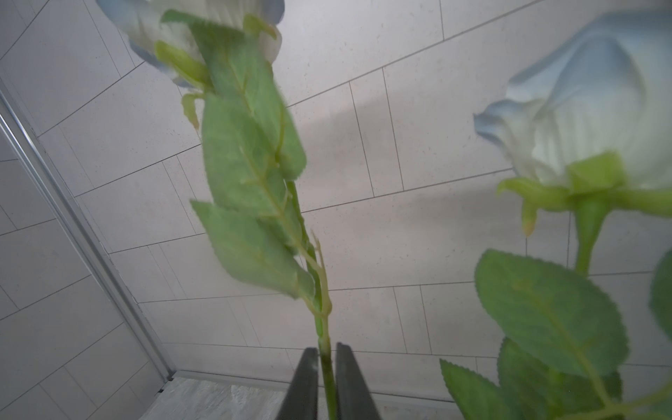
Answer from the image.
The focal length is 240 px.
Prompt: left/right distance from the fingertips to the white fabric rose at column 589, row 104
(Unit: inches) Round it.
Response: Right: 3 in.

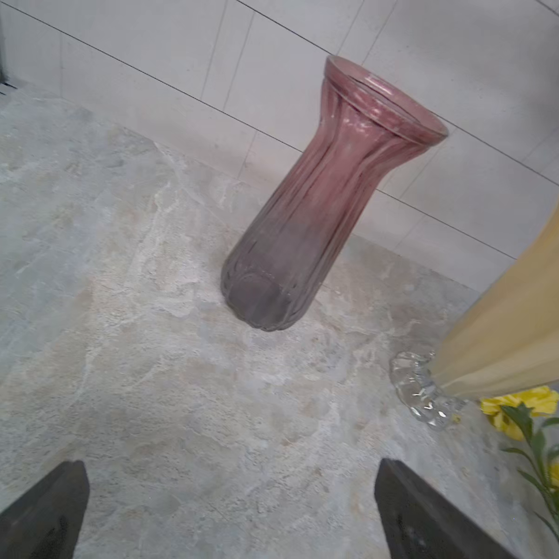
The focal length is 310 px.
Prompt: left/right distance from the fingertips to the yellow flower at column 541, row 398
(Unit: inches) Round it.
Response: Right: 14 in.

